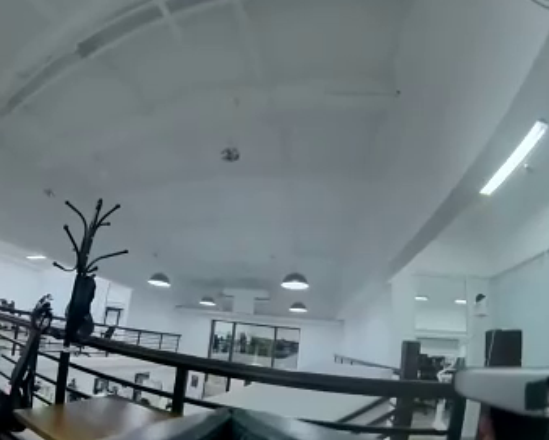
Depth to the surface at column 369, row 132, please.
The depth is 307 centimeters.
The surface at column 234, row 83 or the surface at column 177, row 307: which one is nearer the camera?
Should be the surface at column 234, row 83.
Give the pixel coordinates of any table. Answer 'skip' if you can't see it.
column 83, row 421
